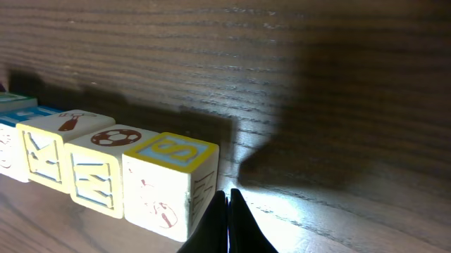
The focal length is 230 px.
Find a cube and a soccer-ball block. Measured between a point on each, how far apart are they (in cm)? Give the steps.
Cube: at (170, 171), depth ≈ 7.8 cm
Soccer-ball block: at (94, 151), depth ≈ 9.0 cm
Gap in the image plane ≈ 3.3 cm
Depth gap = 9.0 - 7.8 = 1.2 cm
Total distance = √(gap in the image plane² + depth gap²) = √(3.3² + 1.2²) = 3.5 cm
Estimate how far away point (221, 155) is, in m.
0.105
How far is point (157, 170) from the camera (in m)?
0.080
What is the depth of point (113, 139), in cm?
10.0
